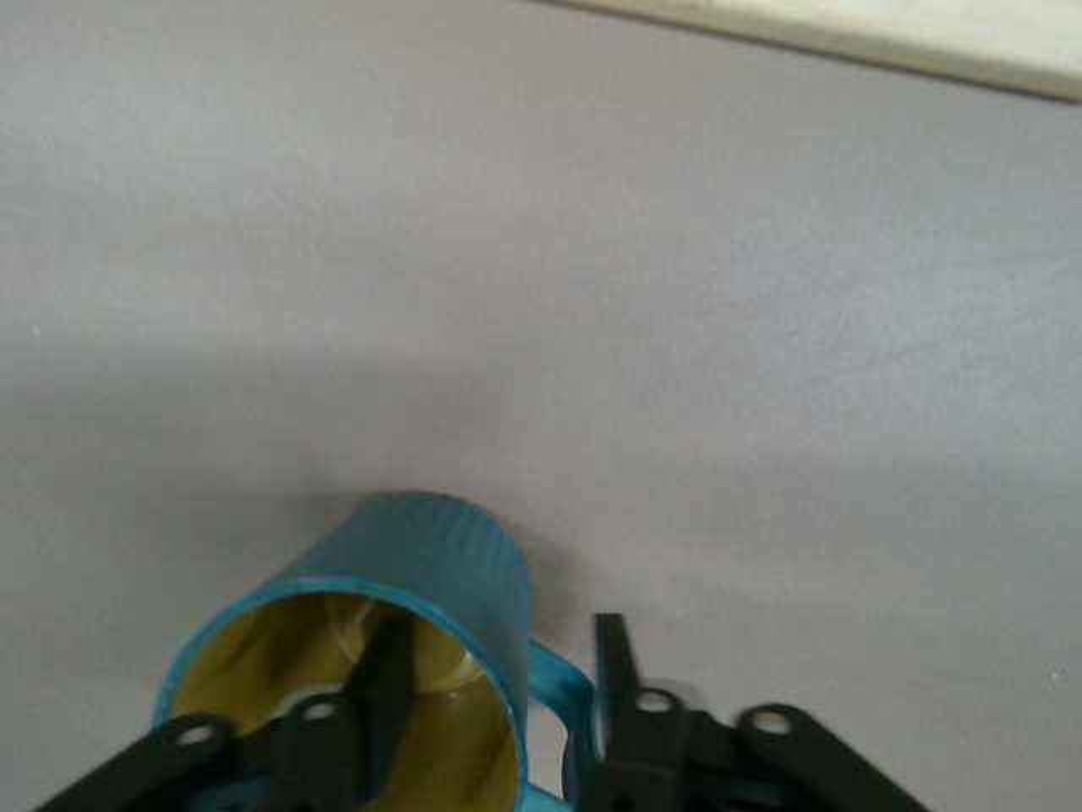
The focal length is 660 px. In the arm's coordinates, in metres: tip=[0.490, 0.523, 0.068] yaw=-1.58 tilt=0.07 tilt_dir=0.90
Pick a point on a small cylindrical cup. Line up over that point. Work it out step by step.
Small cylindrical cup: pixel (415, 555)
Spot straight below the gripper: (502, 646)
Error right in the image ≈ -0.023 m
Error up in the image ≈ 0.022 m
Image right, in the arm's axes = (cos(yaw), sin(yaw)) = (cos(-1.58), sin(-1.58)) = (-0.009, -1.000)
Image up, in the arm's axes = (-sin(yaw), cos(yaw)) = (1.000, -0.009)
Move = error right * image right + error up * image up = -0.023 * (-0.009, -1.000) + 0.022 * (1.000, -0.009) = (0.022, 0.023) m
Target = tip + move = (0.490, 0.523) + (0.022, 0.023) = (0.512, 0.546) m
Length of the move = sqrt(0.022^2 + 0.023^2) = 0.032 m
Lined up already (within 0.02 m)? 0.032 >= 0.02, so no
